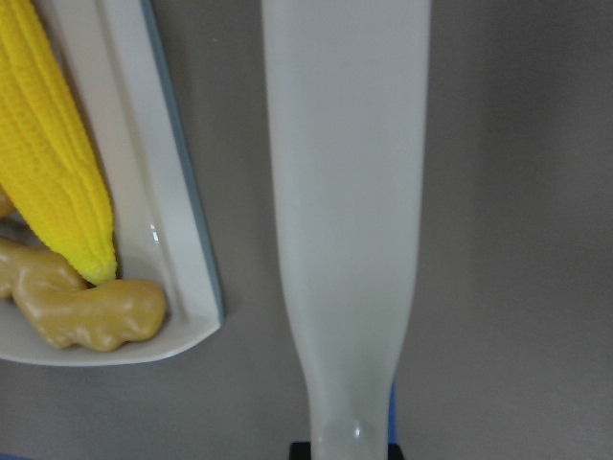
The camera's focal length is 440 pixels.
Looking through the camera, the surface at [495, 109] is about 7 inches away.
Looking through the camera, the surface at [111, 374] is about 12 inches away.
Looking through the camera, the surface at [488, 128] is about 8 inches away.
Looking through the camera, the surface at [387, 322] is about 5 inches away.
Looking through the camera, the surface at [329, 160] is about 4 inches away.
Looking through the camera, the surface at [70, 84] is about 10 inches away.
